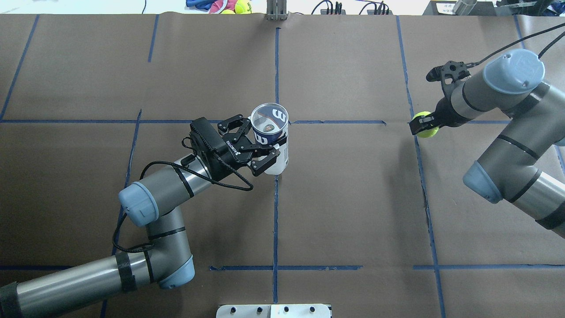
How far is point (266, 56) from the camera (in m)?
0.980
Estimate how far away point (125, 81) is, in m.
0.937
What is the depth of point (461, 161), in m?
0.859
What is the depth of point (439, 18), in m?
1.037
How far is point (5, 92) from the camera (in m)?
0.921
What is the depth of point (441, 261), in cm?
76.4
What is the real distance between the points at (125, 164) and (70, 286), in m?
0.383
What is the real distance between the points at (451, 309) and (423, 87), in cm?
61.1
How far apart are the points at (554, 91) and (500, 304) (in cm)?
51.1
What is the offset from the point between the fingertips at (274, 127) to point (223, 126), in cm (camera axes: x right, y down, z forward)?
-10.8, 0.2, -2.6
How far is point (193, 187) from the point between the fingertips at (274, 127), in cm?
21.8
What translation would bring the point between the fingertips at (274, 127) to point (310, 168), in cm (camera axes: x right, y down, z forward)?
9.3, 9.4, 17.6
